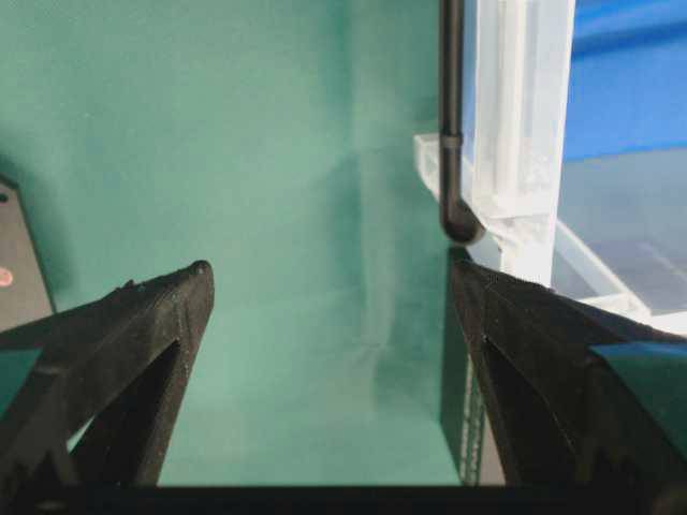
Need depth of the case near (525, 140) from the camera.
The depth is 21.7 centimeters.
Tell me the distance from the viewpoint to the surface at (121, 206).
Somewhere near 36.6 centimeters.
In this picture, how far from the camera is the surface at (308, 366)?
Close to 43.2 centimeters.
